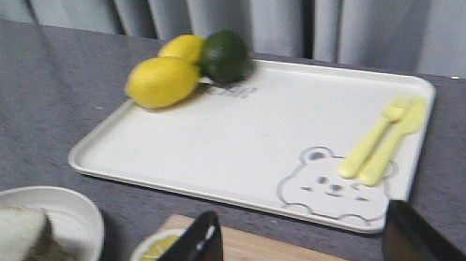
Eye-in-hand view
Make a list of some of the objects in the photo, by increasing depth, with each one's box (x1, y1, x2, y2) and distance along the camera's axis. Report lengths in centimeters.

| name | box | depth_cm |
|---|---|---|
| white tray | [68, 61, 435, 233] | 53.3 |
| yellow lemon | [126, 57, 200, 109] | 57.2 |
| yellow lemon | [158, 35, 204, 65] | 63.3 |

